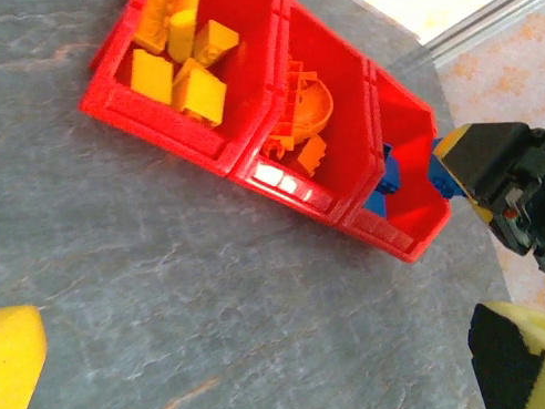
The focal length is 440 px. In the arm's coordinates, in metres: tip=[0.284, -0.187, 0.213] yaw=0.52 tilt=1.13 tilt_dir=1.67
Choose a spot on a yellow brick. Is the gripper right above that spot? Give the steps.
Yellow brick: at (151, 75)
Spot straight below the gripper: (9, 378)
Gap right in the image ≈ 0.037 m
Gap up in the image ≈ 0.201 m
Image right, in the arm's axes = (cos(yaw), sin(yaw)) = (cos(0.52), sin(0.52)) = (0.868, 0.497)
Image up, in the arm's axes = (-sin(yaw), cos(yaw)) = (-0.497, 0.868)
Move = gap right * image right + gap up * image up = 0.037 * (0.868, 0.497) + 0.201 * (-0.497, 0.868) = (-0.068, 0.193) m
New position = tip + move = (0.284, -0.187) + (-0.068, 0.193) = (0.216, 0.006) m
Distance to move = sqrt((-0.068)^2 + 0.193^2) = 0.205 m
Lined up (within 0.02 m)? 0.205 >= 0.02, so no
